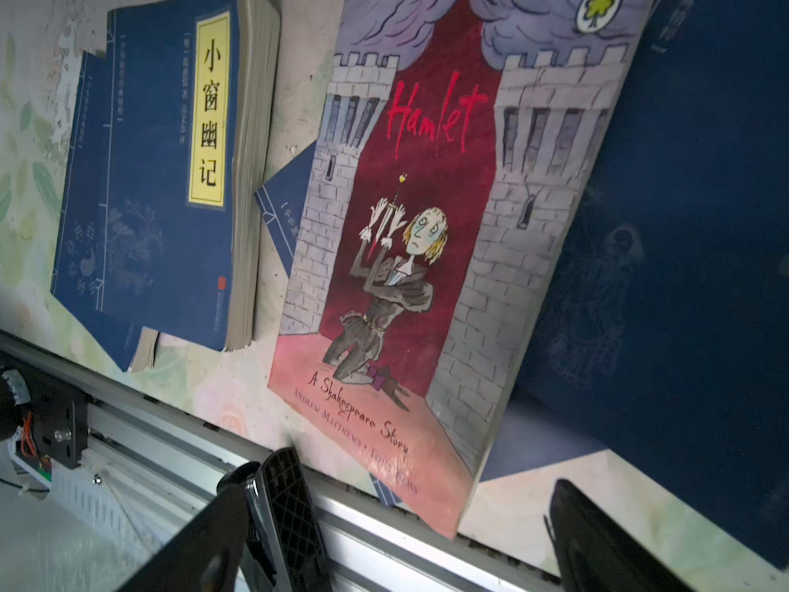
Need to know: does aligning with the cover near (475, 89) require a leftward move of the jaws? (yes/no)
No
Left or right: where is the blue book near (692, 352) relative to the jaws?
right
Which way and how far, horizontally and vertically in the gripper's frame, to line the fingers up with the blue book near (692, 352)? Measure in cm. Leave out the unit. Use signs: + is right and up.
[10.4, 2.4]
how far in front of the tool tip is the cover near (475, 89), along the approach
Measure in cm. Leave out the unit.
9.0
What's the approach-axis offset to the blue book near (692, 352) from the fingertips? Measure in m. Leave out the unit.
0.033
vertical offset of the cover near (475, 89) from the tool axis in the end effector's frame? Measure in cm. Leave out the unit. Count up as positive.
10.1
